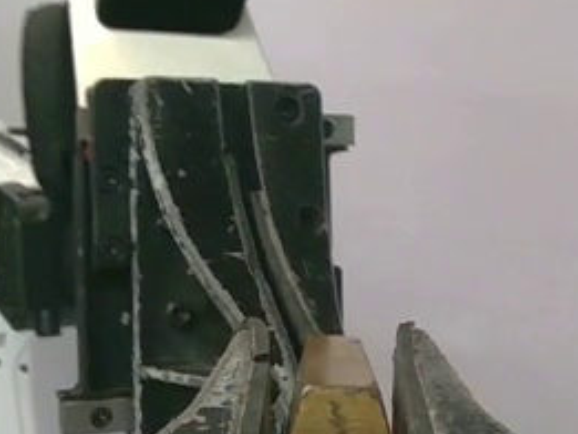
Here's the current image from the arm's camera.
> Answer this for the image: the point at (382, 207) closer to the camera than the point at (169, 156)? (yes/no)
No.
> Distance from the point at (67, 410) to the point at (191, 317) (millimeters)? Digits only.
52
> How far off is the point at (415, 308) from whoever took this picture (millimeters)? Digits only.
880
